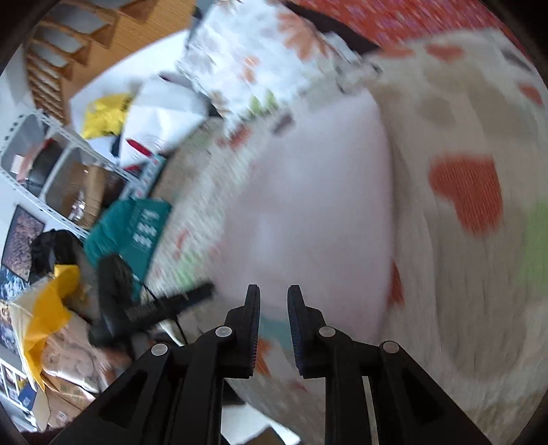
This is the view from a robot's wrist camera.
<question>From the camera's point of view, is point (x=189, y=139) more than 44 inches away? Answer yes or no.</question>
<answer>No</answer>
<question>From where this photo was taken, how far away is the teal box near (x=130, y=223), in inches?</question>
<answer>25.8 inches</answer>
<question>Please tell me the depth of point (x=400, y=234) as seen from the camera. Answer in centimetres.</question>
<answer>16.1 centimetres</answer>
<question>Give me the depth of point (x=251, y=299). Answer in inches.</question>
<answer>4.1 inches</answer>
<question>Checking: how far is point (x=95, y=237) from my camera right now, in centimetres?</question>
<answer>66.1 centimetres</answer>
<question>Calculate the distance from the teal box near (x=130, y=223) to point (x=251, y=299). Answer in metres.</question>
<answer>0.752 metres</answer>
